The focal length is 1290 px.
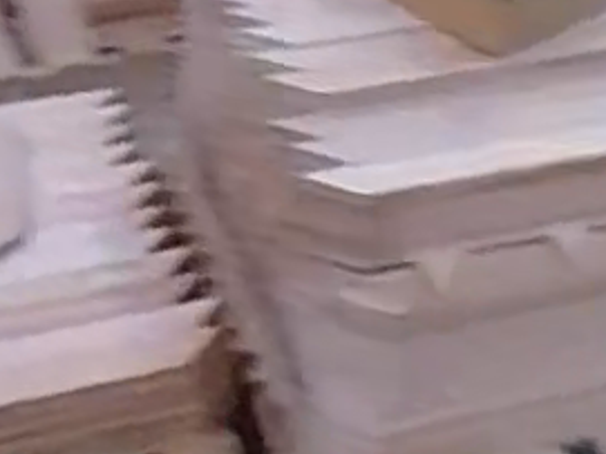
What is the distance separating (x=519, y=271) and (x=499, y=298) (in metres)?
0.045

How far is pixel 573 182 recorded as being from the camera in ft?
5.252

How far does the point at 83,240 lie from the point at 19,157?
20.8 centimetres

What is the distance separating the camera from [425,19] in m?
1.836

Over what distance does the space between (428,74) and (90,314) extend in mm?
603

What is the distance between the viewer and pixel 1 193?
2033mm

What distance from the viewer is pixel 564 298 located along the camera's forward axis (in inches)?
65.80

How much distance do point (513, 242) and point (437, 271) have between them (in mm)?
107

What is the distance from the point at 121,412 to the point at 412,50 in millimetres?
629

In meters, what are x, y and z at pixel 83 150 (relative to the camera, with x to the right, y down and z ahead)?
(-0.360, -0.125, 2.121)

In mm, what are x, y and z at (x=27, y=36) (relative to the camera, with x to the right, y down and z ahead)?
(-585, -404, 2748)

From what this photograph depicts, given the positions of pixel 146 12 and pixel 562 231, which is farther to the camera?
pixel 146 12

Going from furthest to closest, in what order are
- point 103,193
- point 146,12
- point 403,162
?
point 146,12, point 103,193, point 403,162

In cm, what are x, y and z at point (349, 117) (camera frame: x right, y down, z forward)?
(6.1, -14.2, 166.4)

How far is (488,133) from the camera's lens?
1.666 meters

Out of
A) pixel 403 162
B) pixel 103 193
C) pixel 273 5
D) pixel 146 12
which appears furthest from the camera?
pixel 146 12

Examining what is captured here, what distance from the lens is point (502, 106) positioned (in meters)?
1.676

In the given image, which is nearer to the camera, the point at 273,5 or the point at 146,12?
the point at 273,5

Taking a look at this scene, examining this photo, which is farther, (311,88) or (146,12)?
(146,12)

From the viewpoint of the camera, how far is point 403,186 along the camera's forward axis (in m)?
1.553

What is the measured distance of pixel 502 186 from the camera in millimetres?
1586

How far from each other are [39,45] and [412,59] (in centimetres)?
127.5

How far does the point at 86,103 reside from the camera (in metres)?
2.210
